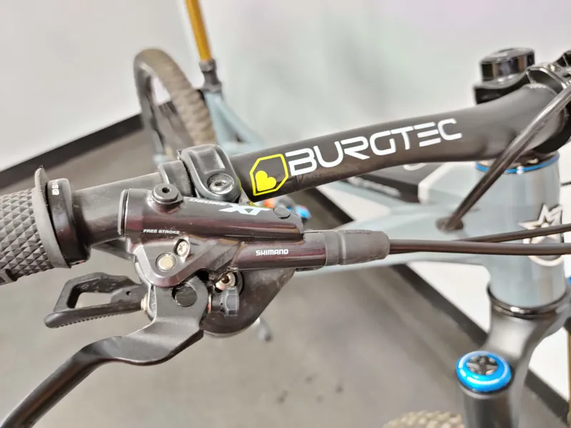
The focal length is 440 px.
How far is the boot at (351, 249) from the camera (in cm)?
18.2
